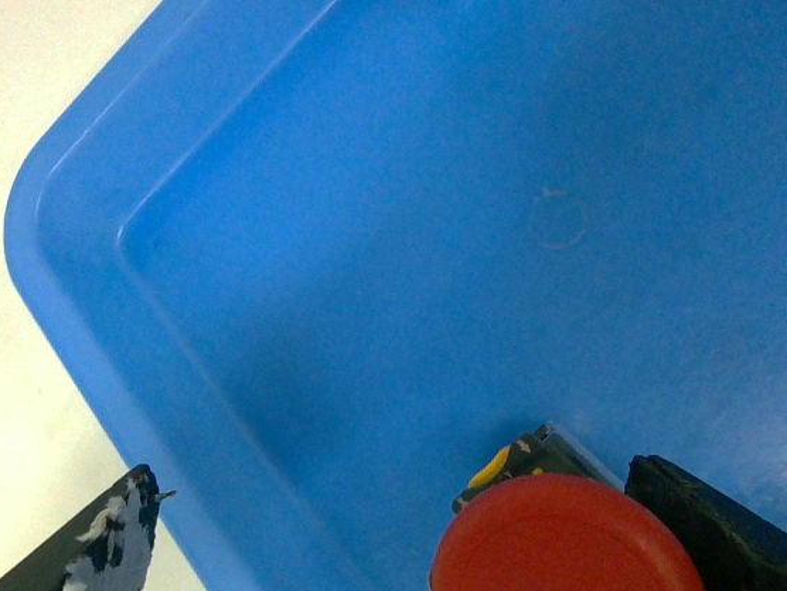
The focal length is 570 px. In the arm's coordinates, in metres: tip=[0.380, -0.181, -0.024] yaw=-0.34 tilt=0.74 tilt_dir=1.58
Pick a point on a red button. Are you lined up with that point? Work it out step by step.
Red button: pixel (571, 578)
Going straight down, the gripper lands at: (449, 466)
Offset right in the picture ≈ 0.026 m
Offset up in the picture ≈ -0.012 m
Picture right, in the arm's axes = (cos(yaw), sin(yaw)) = (cos(-0.34), sin(-0.34)) = (0.943, -0.333)
Picture up, in the arm's axes = (-sin(yaw), cos(yaw)) = (0.333, 0.943)
Move = offset right × picture right + offset up × picture up = 0.026 × (0.943, -0.333) + (-0.012) × (0.333, 0.943) = (0.021, -0.020) m
New position = tip + move = (0.380, -0.181) + (0.021, -0.020) = (0.401, -0.201) m
Length of the move = √(0.021² + (-0.020)²) = 0.029 m
Lined up (within 0.02 m)? 0.029 ≥ 0.02, so no
